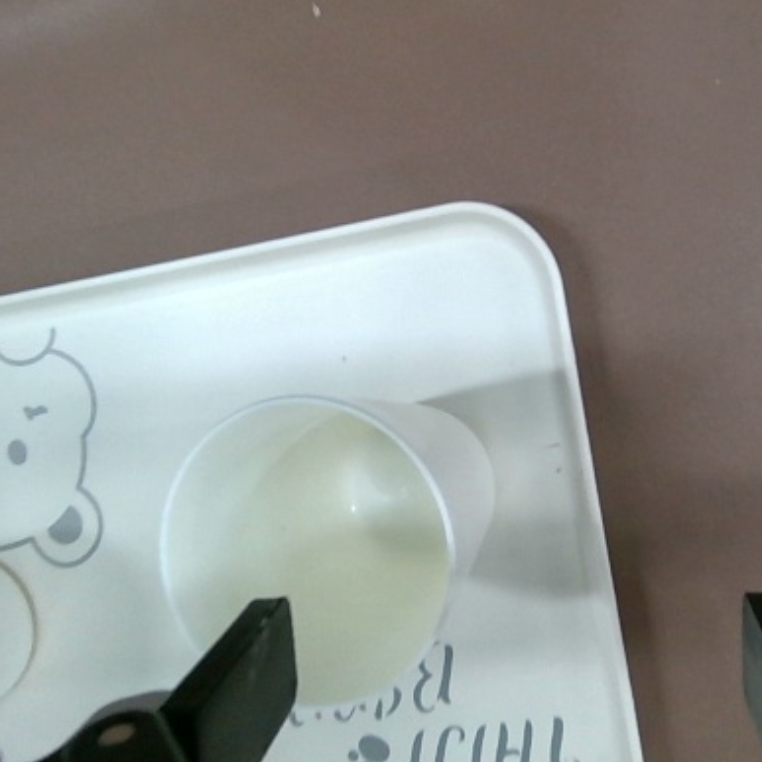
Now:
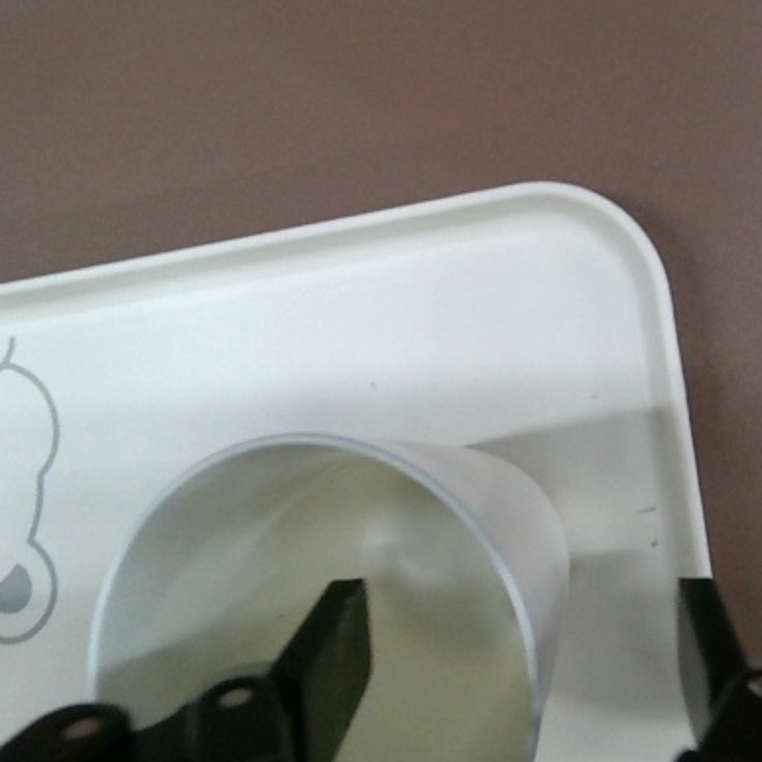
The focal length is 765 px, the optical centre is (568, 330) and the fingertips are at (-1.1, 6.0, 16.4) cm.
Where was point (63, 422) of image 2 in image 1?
[99, 394]
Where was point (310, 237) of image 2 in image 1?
[287, 246]
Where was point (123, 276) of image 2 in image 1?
[139, 280]
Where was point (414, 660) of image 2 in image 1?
[380, 562]
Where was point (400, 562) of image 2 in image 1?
[370, 488]
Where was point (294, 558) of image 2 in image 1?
[290, 488]
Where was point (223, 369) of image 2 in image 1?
[226, 349]
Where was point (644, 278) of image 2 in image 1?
[543, 272]
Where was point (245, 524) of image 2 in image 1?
[255, 463]
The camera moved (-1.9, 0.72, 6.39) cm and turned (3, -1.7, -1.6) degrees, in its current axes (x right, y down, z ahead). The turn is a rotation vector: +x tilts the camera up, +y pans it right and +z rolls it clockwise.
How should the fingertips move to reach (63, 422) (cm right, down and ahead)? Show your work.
Match in image 1: (99, 394)
Lens distortion: small
Corrected for the turn = (99, 394) rotated by (-3, 1.7, 1.6) degrees = (125, 420)
Parallax in x = 125 - 63 = 62 px
Pixels from centre = 125 - 568 = -443 px
Depth = (focal length × move right - pixels from centre × move ahead) / parallax = (765 × (-1.9) - (-443) × 6.39) / 62 = (-1453.5 - (-2830.77)) / 62 = 1377.27 / 62 = 22.2 cm
Right of the camera ≈ -14.8 cm
Down from the camera ≈ 2.7 cm
Offset = (right, down, depth) - fingertips = (-14.8, 2.7, 22.2) - (-1.1, 6.0, 16.4) = (-13.7, -3.3, 5.8) cm
Would the fingertips close on that exact spot? no
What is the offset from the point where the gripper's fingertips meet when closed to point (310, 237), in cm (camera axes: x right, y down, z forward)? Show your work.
Match in image 1: (287, 246)
Lens distortion: small
Corrected for the turn = (287, 246) rotated by (-3, 1.7, 1.6) degrees = (316, 280)
Parallax in y = 280 - 237 = 43 px
Pixels from centre = 280 - 330 = -50 px
Depth = (focal length × move down - pixels from centre × move ahead) / parallax = (765 × 0.72 - (-50) × 6.39) / 43 = (550.8 - (-319.5)) / 43 = 870.3 / 43 = 20.2 cm
Right of the camera = (x - centre x) × depth / focal length = (310 - 568) × 20.2 / 765 = -6.8 cm
Down from the camera = (y - centre y) × depth / focal length = (237 - 330) × 20.2 / 765 = -2.5 cm
Offset = (right, down, depth) - fingertips = (-6.8, -2.5, 20.2) - (-1.1, 6.0, 16.4) = (-5.7, -8.5, 3.8) cm
Would the fingertips close on that exact spot? no
